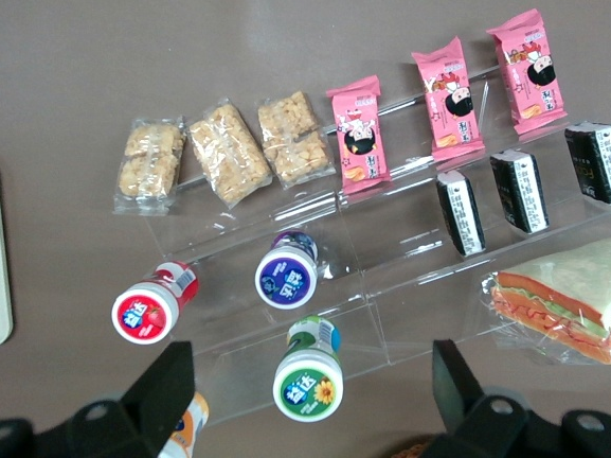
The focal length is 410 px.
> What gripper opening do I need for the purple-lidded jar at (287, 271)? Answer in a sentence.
The width of the purple-lidded jar at (287, 271) is 5.3 centimetres.
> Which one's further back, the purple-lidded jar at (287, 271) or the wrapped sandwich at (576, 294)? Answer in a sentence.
Comparing the purple-lidded jar at (287, 271) with the wrapped sandwich at (576, 294), the object at greater depth is the purple-lidded jar.
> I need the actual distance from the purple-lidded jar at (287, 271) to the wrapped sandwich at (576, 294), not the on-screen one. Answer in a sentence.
Going straight from the purple-lidded jar at (287, 271) to the wrapped sandwich at (576, 294) covers 23.1 centimetres.
